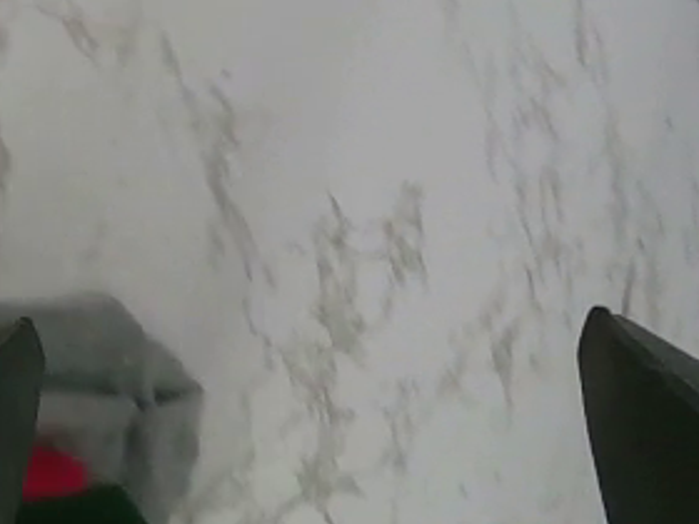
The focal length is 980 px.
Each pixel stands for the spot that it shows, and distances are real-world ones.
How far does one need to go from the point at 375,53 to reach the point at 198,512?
22.7 cm

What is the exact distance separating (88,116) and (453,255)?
192mm

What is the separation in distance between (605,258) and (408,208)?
136 mm

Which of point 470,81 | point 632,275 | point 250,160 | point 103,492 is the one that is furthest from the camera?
point 632,275

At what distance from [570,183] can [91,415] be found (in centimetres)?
29.7

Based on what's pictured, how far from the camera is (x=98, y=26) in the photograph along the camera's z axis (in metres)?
0.394

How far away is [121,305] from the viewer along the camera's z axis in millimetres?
384

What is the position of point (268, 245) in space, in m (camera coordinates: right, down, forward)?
(-0.036, -0.007, 0.428)

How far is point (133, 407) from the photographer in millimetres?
364

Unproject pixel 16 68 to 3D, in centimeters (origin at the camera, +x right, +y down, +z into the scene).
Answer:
(-13.0, -7.5, 37.3)

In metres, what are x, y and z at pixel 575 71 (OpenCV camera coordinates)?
(0.126, -0.107, 0.548)

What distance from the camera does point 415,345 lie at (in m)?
0.467

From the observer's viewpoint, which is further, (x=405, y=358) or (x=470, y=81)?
(x=470, y=81)

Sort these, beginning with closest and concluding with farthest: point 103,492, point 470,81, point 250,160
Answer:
point 103,492
point 250,160
point 470,81

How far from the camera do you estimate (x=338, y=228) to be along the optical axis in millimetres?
449

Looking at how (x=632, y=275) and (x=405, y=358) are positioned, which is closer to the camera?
(x=405, y=358)

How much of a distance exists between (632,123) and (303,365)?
0.860ft

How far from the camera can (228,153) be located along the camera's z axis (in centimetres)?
42.2

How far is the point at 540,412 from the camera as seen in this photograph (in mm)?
507

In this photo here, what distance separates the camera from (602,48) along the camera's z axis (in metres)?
0.562

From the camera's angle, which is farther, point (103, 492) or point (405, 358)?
point (405, 358)

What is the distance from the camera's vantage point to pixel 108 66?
395 mm

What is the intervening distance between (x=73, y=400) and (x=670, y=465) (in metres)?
0.278
